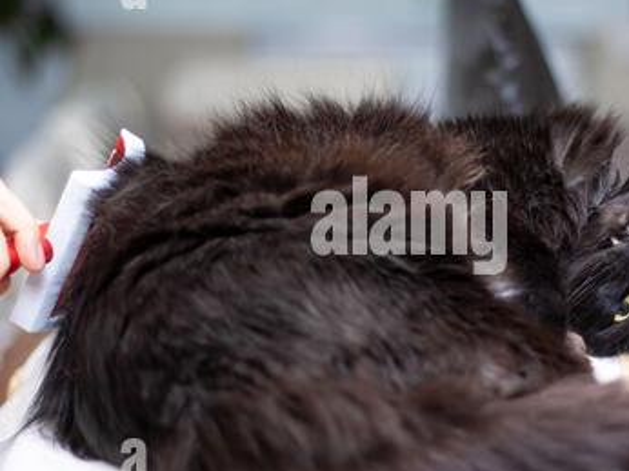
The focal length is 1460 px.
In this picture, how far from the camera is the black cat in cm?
78.7 cm
